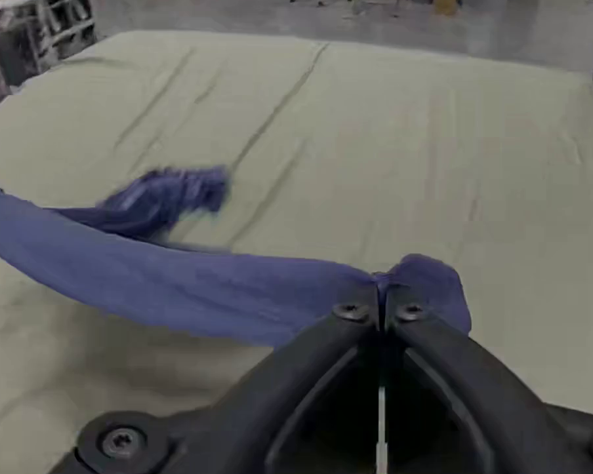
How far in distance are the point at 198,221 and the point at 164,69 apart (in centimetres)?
70.0

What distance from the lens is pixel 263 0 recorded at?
3.592 m

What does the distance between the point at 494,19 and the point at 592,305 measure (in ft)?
12.445

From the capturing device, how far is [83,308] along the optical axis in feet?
1.646

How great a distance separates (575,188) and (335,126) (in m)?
0.508

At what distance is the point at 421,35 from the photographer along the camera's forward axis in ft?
8.555

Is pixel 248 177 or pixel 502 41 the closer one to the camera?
pixel 248 177

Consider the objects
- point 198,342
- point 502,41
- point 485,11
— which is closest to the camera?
point 198,342

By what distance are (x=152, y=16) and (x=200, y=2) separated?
61.5cm

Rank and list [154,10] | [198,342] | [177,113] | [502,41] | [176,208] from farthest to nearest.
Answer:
[154,10] > [502,41] > [177,113] > [176,208] > [198,342]

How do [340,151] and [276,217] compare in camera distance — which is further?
[340,151]

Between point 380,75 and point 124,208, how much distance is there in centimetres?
73.3

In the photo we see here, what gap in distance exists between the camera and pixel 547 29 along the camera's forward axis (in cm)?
285.1

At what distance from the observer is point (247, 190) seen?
0.644 metres

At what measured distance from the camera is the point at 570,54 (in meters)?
2.322

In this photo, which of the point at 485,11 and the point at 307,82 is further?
the point at 485,11

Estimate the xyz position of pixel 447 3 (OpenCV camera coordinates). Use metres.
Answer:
(1.433, -2.252, 2.905)

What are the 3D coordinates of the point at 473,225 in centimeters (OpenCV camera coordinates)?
(27.3, -0.9, 54.0)

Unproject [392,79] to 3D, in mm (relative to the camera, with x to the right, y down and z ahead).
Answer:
(251, -417, 905)

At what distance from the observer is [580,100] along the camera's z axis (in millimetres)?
774

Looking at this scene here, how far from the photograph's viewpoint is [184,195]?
0.635 m

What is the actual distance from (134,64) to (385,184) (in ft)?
3.165

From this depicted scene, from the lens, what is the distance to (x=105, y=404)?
405mm
